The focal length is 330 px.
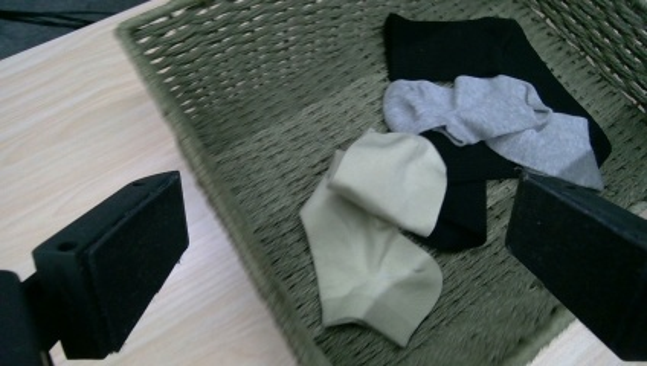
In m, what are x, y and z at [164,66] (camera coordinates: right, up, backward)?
(-0.110, 0.081, -0.227)

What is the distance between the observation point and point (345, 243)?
0.257m

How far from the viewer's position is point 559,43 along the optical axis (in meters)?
0.345

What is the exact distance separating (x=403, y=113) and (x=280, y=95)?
11.5 centimetres

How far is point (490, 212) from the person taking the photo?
277 mm

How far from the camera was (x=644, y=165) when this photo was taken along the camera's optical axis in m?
0.297

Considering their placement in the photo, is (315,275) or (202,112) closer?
(315,275)

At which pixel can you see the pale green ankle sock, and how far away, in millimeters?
[377,235], 257 millimeters

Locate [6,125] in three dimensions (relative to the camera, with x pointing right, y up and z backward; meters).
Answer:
(-0.287, 0.052, -0.298)

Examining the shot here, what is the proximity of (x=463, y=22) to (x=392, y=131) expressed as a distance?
6.09 inches

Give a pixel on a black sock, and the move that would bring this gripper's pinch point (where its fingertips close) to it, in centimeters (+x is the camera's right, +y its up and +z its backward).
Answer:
[466,206], offset (10.4, -1.7, -15.3)

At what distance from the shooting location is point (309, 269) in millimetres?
258

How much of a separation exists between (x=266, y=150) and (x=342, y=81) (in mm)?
101

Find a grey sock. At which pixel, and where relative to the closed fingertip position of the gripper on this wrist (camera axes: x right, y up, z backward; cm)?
(489,121), offset (12.8, 5.4, -16.4)

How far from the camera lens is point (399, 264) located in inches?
10.04

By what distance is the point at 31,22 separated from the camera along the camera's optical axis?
1.146m

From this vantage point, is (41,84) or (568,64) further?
(568,64)

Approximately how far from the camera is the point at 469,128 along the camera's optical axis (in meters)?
0.282

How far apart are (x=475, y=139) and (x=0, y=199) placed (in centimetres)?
40.3

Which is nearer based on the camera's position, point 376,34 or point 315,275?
point 315,275
